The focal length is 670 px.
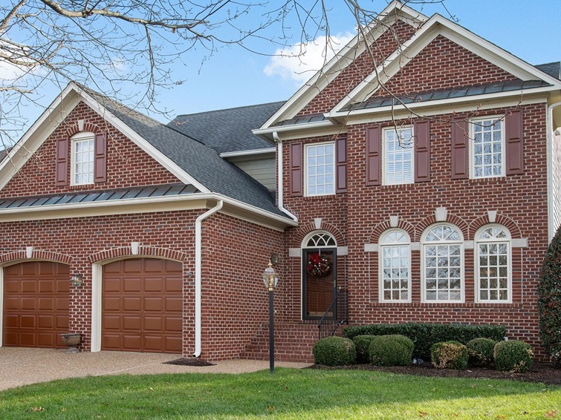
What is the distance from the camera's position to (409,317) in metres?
15.8

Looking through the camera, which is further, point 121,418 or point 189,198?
point 189,198

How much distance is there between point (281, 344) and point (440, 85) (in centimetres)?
734

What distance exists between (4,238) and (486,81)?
1268 cm

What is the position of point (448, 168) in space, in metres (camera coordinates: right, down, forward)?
(3.99, -0.98, 15.87)

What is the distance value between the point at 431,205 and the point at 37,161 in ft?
32.8

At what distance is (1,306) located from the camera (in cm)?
1737

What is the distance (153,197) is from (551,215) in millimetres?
8859

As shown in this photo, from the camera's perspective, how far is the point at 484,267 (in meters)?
15.4

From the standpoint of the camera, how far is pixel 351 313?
1643 cm

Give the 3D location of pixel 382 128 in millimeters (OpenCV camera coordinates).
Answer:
(2516, -2012, 16485)

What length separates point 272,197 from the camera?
1883 centimetres

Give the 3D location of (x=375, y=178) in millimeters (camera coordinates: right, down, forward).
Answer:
(2349, -781, 16484)

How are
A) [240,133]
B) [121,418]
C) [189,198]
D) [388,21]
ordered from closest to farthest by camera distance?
1. [121,418]
2. [189,198]
3. [388,21]
4. [240,133]

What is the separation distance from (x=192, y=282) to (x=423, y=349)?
17.1 ft

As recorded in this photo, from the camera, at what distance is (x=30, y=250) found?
55.2 ft

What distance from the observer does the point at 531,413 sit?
8387 mm

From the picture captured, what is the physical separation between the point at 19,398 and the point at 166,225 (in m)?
6.40

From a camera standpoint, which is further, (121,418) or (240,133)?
(240,133)

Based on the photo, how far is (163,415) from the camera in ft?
26.3

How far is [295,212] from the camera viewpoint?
17.9m

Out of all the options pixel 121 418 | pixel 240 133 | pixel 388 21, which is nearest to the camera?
pixel 121 418
